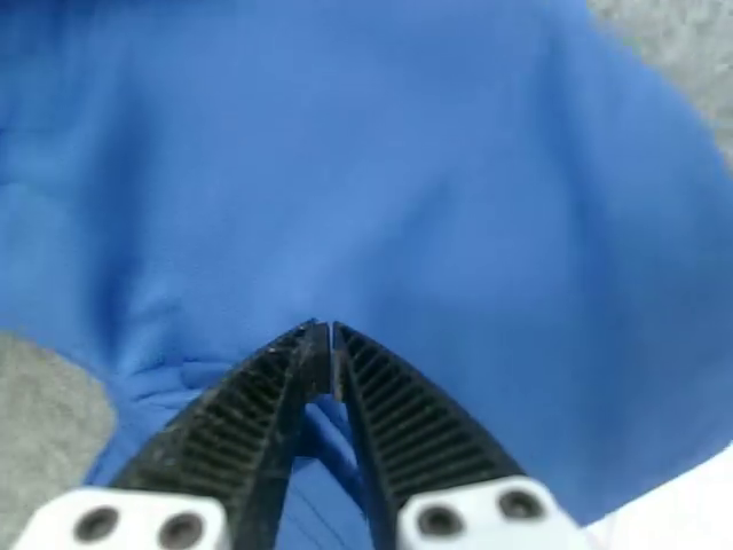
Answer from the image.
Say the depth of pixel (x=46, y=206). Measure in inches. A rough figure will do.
5 inches

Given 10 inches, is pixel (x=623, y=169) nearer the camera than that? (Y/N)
Y

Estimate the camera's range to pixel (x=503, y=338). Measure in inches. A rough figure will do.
5 inches

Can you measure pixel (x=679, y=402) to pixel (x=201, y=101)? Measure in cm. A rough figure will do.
15 centimetres

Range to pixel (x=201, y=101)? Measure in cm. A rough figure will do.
13 centimetres

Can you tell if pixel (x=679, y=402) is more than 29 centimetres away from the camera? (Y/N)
N

